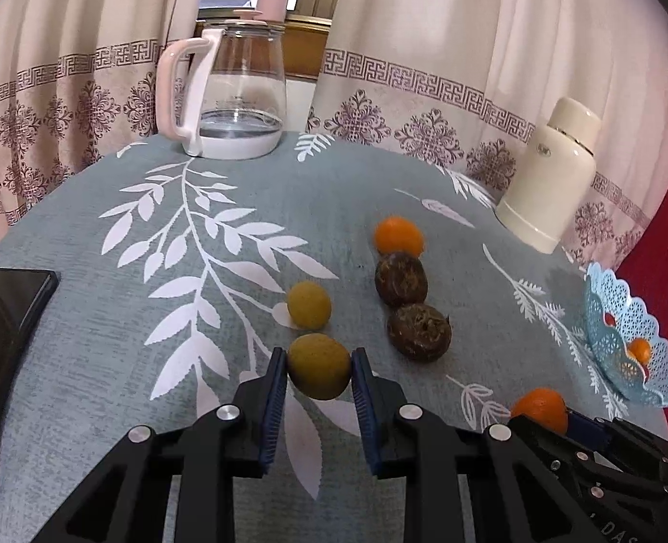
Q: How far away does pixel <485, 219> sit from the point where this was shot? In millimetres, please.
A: 391 mm.
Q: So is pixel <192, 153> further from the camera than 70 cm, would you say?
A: No.
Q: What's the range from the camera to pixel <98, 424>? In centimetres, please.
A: 8.9 cm.
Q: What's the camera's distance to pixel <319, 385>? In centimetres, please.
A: 11.0 cm.
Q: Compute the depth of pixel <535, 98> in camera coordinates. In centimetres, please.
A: 45.6 cm.
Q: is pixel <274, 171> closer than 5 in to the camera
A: No.
